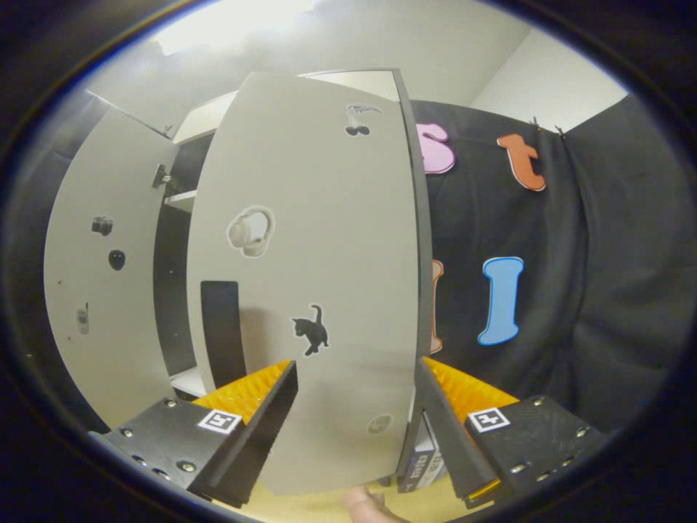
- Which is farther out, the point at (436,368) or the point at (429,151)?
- the point at (429,151)
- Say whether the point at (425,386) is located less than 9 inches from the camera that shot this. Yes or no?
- yes
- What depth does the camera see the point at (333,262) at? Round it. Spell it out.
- ten inches
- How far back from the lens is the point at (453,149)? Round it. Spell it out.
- twenty-five inches
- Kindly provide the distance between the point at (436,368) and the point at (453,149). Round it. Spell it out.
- thirty inches
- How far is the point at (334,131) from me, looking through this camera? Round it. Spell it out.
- ten inches
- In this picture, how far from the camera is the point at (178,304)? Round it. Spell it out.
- seventeen inches
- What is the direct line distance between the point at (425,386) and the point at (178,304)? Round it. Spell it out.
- twenty-one inches
